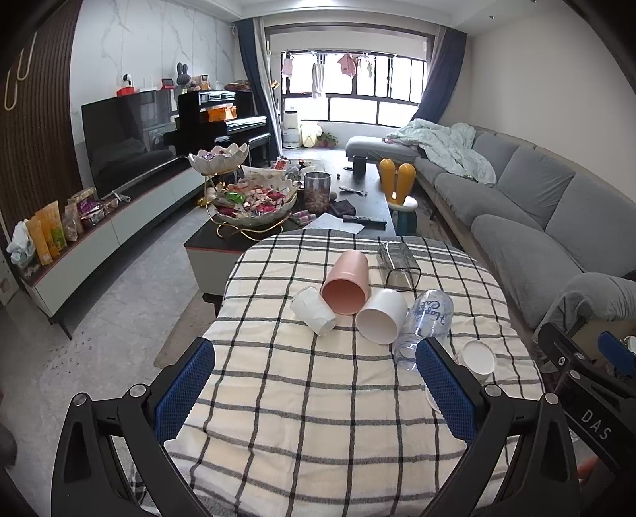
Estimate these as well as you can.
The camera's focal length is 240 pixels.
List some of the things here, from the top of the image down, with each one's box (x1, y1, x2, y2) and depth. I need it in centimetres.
- gray sofa: [345, 136, 420, 166], 225.7 cm
- white scalloped bowl: [188, 143, 249, 176], 61.5 cm
- yellow chair: [378, 159, 418, 236], 135.6 cm
- white scalloped bowl: [209, 167, 299, 228], 85.8 cm
- candy bowl: [206, 174, 298, 228], 76.3 cm
- black remote control: [343, 215, 387, 226], 84.8 cm
- gray transparent glass: [378, 242, 421, 291], 45.7 cm
- pink cup: [320, 250, 369, 315], 37.9 cm
- white paper cup: [291, 287, 337, 336], 35.8 cm
- white paper cup: [356, 289, 408, 344], 32.9 cm
- clear plastic cup: [392, 290, 454, 371], 31.0 cm
- white paper cup: [456, 340, 496, 382], 22.3 cm

